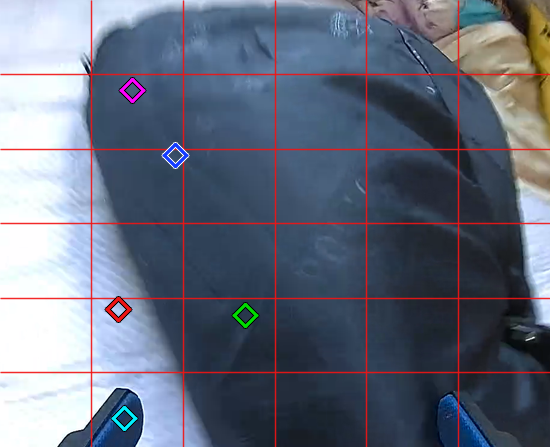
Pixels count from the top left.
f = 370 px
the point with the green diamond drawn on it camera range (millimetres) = 112
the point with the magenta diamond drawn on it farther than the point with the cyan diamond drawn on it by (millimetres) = 73
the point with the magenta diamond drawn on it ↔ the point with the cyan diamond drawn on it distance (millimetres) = 143
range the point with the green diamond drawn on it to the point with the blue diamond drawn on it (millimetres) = 69
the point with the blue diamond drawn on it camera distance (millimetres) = 140
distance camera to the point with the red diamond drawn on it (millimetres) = 169
